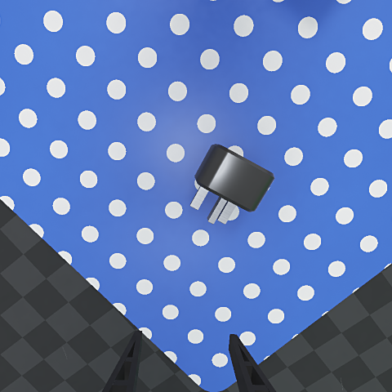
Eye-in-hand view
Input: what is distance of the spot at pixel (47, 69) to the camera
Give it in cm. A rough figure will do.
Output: approximately 19 cm
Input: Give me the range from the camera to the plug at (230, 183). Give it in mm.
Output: approximately 177 mm
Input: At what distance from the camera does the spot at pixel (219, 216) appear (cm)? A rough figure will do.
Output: approximately 21 cm
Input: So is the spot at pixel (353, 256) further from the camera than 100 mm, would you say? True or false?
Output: true
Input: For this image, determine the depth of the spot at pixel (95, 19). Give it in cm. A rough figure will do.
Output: approximately 18 cm
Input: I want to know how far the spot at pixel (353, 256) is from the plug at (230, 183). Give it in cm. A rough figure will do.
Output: approximately 12 cm
